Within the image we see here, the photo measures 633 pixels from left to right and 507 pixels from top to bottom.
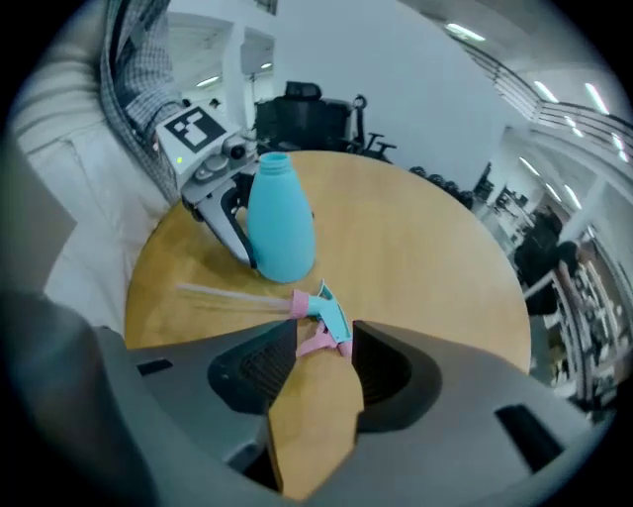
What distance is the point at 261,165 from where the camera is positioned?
104 millimetres

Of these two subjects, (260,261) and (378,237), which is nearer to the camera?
(260,261)

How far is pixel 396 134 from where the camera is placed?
1.70m

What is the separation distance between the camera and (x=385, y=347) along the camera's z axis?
6.9cm

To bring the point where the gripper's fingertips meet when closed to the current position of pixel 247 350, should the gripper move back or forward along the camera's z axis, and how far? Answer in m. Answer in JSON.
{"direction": "back", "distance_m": 0.048}

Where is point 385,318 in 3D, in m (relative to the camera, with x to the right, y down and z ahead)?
(0.099, 0.102, 0.198)

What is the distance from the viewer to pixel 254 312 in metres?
0.18

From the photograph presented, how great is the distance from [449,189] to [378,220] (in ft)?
8.98

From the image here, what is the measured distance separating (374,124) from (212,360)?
253.2 centimetres

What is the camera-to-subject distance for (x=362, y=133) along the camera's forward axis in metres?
1.52

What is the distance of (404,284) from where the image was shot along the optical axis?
0.776 feet

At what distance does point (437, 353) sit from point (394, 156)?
2.64 meters

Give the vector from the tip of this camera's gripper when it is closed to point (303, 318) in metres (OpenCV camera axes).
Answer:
(-0.011, 0.030, 0.064)

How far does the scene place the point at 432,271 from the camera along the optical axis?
0.861ft

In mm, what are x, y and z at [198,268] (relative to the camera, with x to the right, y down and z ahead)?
(-185, 30, 194)

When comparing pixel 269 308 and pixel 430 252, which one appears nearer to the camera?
pixel 269 308

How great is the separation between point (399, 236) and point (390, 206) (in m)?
0.11

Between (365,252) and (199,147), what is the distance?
0.917ft

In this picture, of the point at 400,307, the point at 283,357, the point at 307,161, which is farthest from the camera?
the point at 307,161

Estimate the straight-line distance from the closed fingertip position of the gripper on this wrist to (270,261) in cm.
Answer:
7.8

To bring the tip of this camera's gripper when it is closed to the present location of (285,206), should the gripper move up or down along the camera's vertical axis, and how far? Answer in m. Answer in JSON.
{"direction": "up", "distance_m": 0.089}

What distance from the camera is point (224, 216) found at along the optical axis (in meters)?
0.14

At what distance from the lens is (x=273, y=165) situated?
101 mm

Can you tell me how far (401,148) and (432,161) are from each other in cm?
62.7

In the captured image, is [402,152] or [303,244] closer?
[303,244]

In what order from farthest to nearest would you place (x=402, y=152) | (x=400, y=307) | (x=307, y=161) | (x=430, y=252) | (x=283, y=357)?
(x=402, y=152) > (x=307, y=161) > (x=430, y=252) > (x=400, y=307) > (x=283, y=357)

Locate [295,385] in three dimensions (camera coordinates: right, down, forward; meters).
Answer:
(-0.025, 0.151, 0.131)
